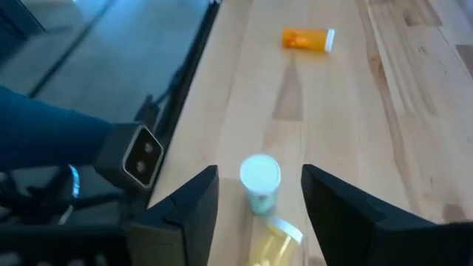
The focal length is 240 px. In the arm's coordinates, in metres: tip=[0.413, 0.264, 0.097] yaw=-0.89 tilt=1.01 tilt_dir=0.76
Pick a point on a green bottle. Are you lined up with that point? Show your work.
Green bottle: at (260, 181)
Going straight down, the gripper lands at: (269, 226)
Error right in the image ≈ -0.003 m
Error up in the image ≈ 0.017 m
Image right, in the arm's axes = (cos(yaw), sin(yaw)) = (cos(-0.89), sin(-0.89)) = (0.629, -0.777)
Image up, in the arm's axes = (-sin(yaw), cos(yaw)) = (0.777, 0.629)
Move = error right * image right + error up * image up = -0.003 * (0.629, -0.777) + 0.017 * (0.777, 0.629) = (0.011, 0.013) m
Goal = tip + move = (0.413, 0.264) + (0.011, 0.013) = (0.424, 0.277) m
Length of the move = sqrt(0.011^2 + 0.013^2) = 0.017 m
Lined up (within 0.02 m)? 0.017 < 0.02, so yes
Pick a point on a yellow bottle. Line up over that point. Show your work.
Yellow bottle: at (273, 240)
Going straight down, the gripper lands at: (269, 226)
Error right in the image ≈ 0.003 m
Error up in the image ≈ -0.008 m
Image right, in the arm's axes = (cos(yaw), sin(yaw)) = (cos(-0.89), sin(-0.89)) = (0.629, -0.777)
Image up, in the arm's axes = (-sin(yaw), cos(yaw)) = (0.777, 0.629)
Move = error right * image right + error up * image up = 0.003 * (0.629, -0.777) + (-0.008) * (0.777, 0.629) = (-0.004, -0.007) m
Goal = tip + move = (0.413, 0.264) + (-0.004, -0.007) = (0.409, 0.257) m
Length of the move = sqrt((-0.004)^2 + (-0.007)^2) = 0.008 m
Lined up before moving (within 0.02 m)? 0.008 < 0.02, so yes
